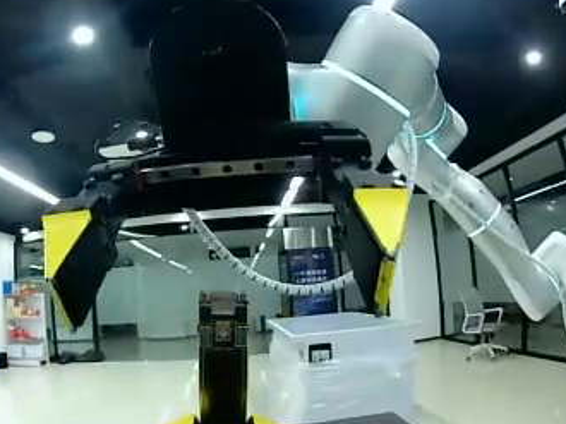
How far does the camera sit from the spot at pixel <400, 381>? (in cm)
226.6 centimetres
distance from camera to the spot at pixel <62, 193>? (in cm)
434.1 centimetres
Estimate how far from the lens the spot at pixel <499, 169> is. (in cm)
417.0 centimetres
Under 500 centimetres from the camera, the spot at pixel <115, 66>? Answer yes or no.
yes
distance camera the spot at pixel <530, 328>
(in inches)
157.9 inches
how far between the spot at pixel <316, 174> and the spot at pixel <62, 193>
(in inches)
202.9 inches
